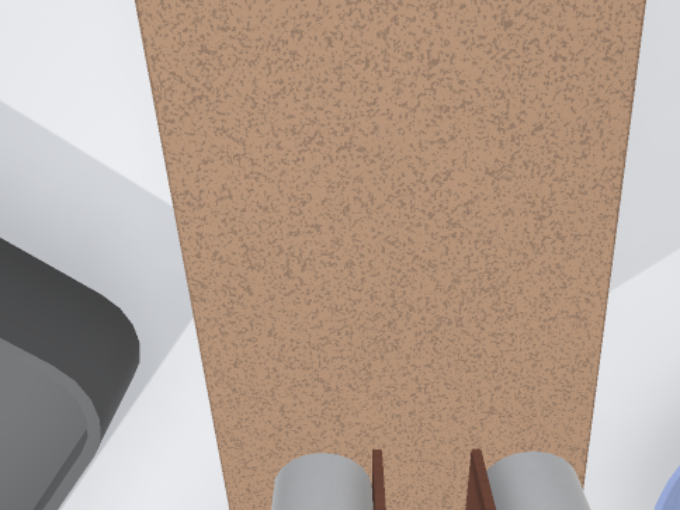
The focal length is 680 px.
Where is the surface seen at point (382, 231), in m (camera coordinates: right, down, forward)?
(0.010, -0.005, 0.155)

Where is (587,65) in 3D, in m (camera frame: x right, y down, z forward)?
(0.050, -0.038, 0.139)

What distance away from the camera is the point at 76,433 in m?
0.287

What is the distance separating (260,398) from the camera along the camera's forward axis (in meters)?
0.176

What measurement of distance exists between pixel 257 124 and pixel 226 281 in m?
0.039

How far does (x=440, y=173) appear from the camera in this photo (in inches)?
5.88

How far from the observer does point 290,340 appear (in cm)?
16.8

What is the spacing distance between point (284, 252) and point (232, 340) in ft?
0.091

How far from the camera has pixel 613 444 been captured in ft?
0.944

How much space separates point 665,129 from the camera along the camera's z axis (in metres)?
0.231

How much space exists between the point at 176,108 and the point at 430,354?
0.273ft

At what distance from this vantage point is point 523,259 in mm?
158

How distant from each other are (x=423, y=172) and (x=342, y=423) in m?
0.071

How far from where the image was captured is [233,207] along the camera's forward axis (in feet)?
0.504
